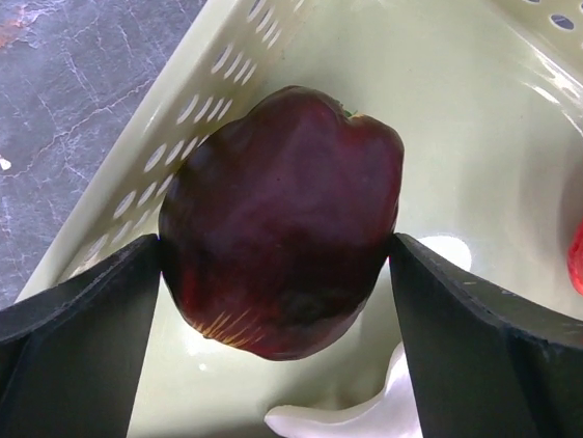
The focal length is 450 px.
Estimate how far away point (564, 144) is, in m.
0.17
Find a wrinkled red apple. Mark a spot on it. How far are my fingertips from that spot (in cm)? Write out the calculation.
Where the fingertips would meet: pixel (276, 246), depth: about 14.9 cm
Wrinkled red apple: pixel (279, 214), depth: about 11.8 cm
Ahead = object depth - fingertip depth = 11.8 - 14.9 = -3.1 cm
Right of the fingertips: about 0.1 cm
Down from the fingertips: about -1.2 cm
Distance = sqrt(ahead^2 + right^2 + down^2) = sqrt((-3.1)^2 + 0.1^2 + (-1.2)^2) = 3.3 cm
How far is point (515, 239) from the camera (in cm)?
18.3
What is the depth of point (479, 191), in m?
0.18
